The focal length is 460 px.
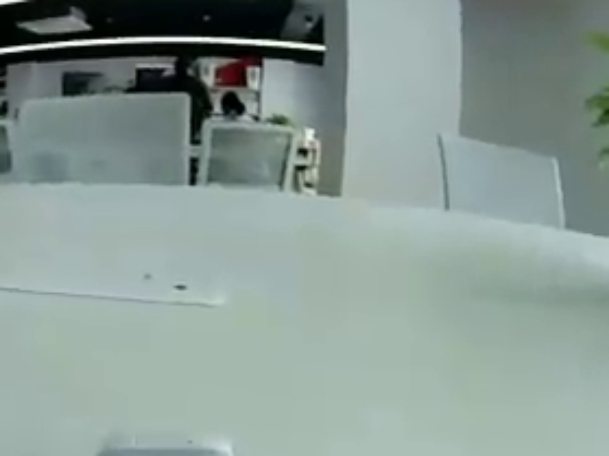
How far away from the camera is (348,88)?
2.45m

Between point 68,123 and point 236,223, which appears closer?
point 236,223

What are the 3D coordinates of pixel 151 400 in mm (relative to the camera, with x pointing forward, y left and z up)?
(172, 60, -71)

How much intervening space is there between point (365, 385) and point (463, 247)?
0.39 m

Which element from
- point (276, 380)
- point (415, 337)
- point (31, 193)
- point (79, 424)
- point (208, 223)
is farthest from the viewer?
point (31, 193)

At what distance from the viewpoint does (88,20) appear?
4479 mm

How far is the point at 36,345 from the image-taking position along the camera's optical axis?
0.643 ft

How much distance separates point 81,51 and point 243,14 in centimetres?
190.0

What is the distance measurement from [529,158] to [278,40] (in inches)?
176.38

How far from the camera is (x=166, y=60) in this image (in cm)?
486.3

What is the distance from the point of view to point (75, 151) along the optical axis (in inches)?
40.43

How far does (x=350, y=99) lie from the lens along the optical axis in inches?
96.87

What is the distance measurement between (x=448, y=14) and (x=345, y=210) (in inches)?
87.12

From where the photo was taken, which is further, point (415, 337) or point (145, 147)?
point (145, 147)

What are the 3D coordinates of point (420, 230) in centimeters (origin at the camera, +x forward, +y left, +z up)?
(64.6, -16.7, 0.0)

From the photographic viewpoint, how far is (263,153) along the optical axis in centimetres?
216.4

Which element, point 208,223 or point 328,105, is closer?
point 208,223

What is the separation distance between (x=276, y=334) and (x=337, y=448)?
0.10m

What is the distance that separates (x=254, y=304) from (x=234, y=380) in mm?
98

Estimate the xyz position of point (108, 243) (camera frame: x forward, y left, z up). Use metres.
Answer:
(0.398, 0.180, -0.012)

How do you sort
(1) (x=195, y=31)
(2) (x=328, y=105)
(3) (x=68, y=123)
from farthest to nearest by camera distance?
(1) (x=195, y=31), (2) (x=328, y=105), (3) (x=68, y=123)

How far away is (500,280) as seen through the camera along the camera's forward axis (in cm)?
43.9

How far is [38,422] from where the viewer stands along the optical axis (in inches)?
5.51
